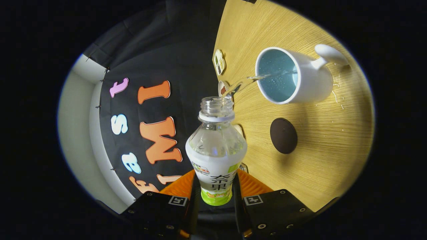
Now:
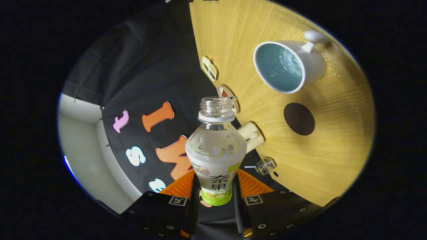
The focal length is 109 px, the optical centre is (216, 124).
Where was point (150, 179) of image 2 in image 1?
[124, 151]
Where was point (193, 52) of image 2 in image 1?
[211, 43]
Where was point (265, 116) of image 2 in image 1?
[253, 123]
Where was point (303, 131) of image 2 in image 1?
[283, 149]
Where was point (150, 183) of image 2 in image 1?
[123, 156]
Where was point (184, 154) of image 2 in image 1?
[164, 136]
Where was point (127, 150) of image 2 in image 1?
[113, 117]
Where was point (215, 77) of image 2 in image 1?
[221, 72]
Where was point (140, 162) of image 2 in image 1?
[121, 131]
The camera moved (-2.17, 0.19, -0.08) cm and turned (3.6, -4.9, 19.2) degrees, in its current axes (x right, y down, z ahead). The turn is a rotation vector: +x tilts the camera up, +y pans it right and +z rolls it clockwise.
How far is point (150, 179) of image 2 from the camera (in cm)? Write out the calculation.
In image 1: (124, 151)
Lens distortion: too large to triangulate
Depth by eye ≈ 73.7 cm
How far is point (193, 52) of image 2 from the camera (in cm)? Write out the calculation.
In image 1: (211, 43)
Lens distortion: too large to triangulate
Depth by eye ≈ 82.0 cm
